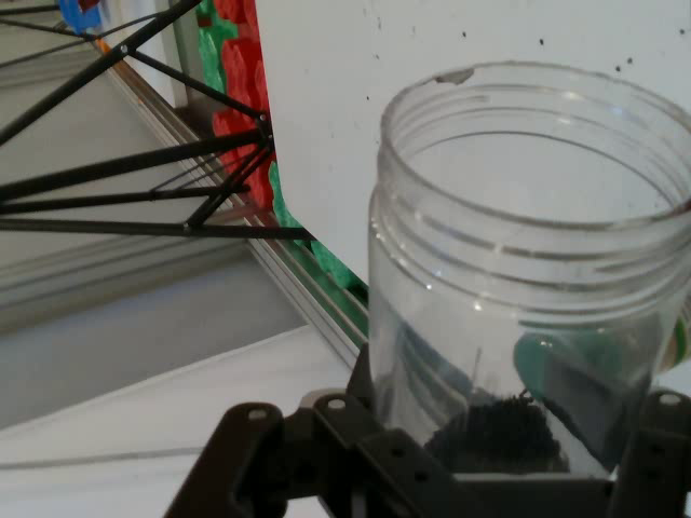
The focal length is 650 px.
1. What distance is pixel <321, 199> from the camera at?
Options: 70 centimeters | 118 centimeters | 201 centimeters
70 centimeters
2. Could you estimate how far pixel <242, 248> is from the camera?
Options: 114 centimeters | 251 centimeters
114 centimeters
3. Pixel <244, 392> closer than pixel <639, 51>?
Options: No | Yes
No
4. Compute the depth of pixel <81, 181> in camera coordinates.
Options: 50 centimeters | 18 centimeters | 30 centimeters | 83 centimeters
83 centimeters
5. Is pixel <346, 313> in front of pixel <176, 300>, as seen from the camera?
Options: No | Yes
Yes
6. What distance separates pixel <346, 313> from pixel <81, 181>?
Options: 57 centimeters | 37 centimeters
37 centimeters
